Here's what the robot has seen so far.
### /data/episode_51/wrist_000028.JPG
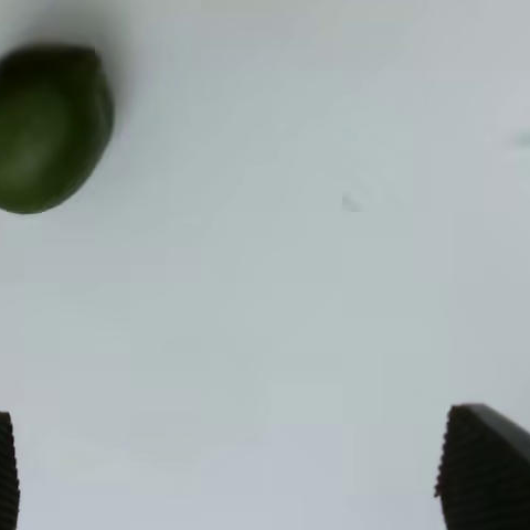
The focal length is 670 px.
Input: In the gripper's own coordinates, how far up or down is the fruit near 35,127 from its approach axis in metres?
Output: 0.029 up
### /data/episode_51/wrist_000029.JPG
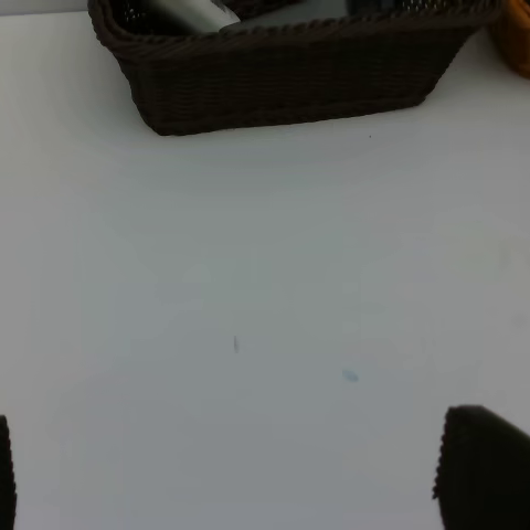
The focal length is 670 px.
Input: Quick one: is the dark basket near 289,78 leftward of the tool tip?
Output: No
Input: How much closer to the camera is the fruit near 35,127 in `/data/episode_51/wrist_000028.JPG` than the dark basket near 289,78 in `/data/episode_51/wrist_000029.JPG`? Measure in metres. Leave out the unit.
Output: 0.266
